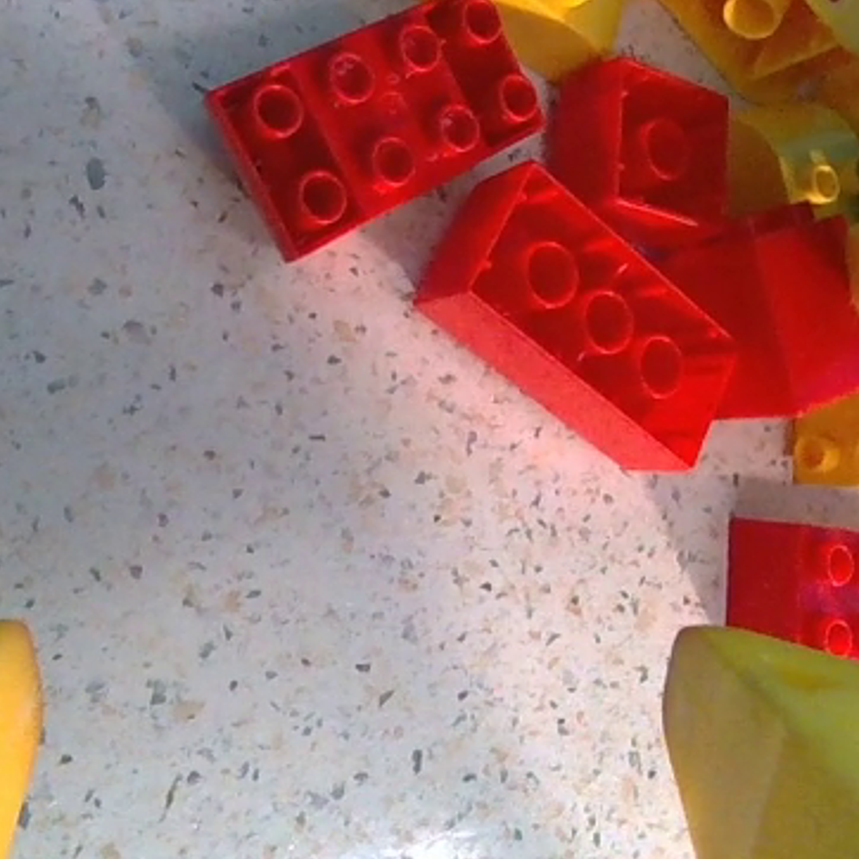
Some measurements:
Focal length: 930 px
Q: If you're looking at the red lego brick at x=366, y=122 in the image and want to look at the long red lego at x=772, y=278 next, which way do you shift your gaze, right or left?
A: Right.
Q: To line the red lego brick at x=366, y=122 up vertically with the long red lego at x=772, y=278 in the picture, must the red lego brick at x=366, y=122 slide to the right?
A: Yes.
